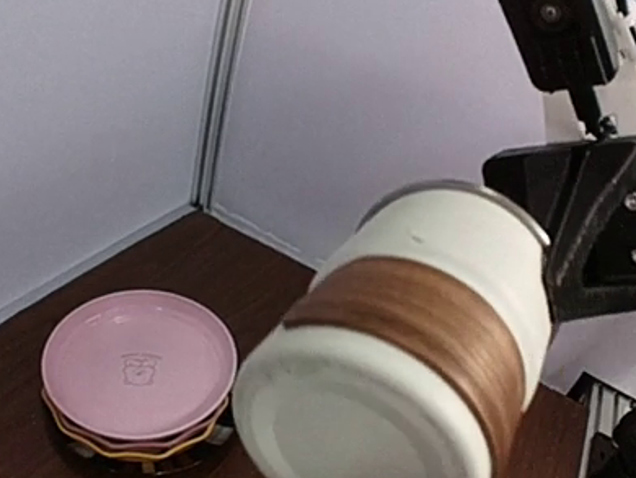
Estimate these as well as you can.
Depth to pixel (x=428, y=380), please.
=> 0.103 m
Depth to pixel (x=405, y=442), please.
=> 0.108 m
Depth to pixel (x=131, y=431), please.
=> 0.467 m
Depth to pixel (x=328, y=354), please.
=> 0.109 m
